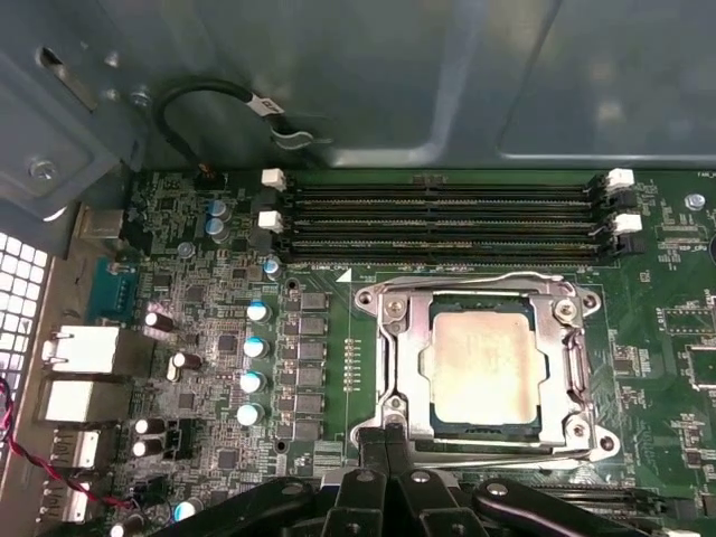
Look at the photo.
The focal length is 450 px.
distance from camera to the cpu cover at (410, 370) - 17.5 cm
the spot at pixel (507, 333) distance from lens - 17.5 cm
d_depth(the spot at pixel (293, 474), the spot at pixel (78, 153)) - 2.6 cm
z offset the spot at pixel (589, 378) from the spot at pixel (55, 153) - 3.4 cm
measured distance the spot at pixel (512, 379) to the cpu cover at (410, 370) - 3.9 cm
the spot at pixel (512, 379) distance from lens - 17.0 cm
